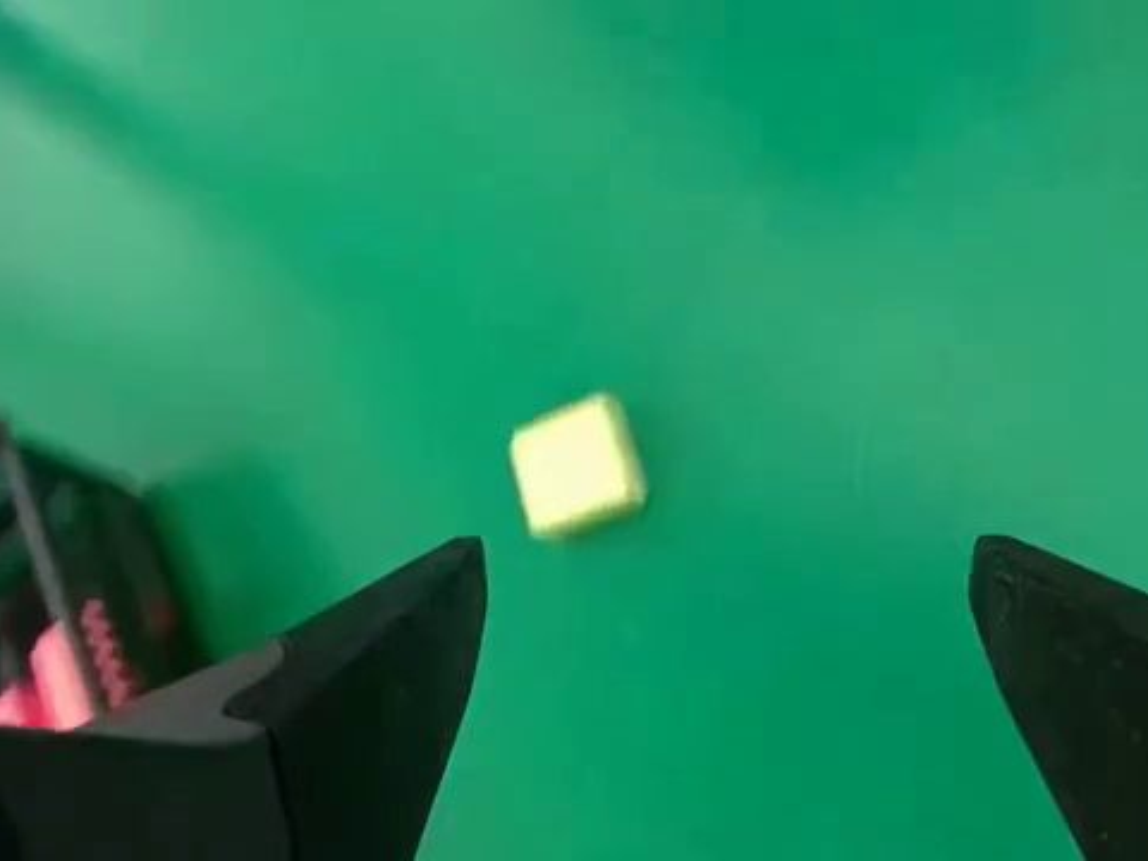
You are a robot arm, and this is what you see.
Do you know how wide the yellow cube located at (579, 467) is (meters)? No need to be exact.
0.04 m.
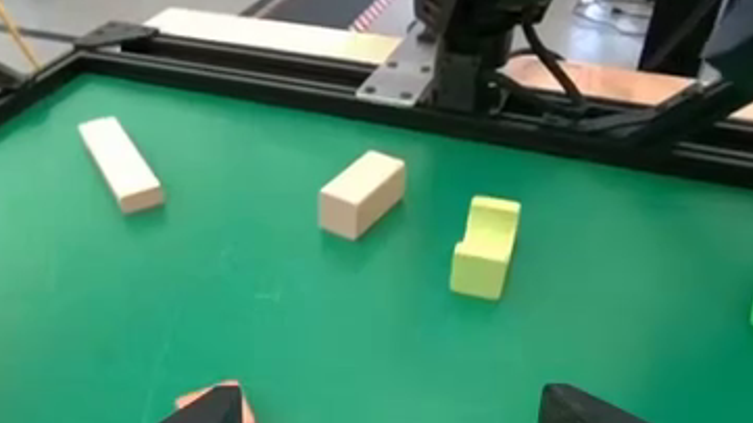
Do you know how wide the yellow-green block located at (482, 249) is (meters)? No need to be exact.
0.03 m.
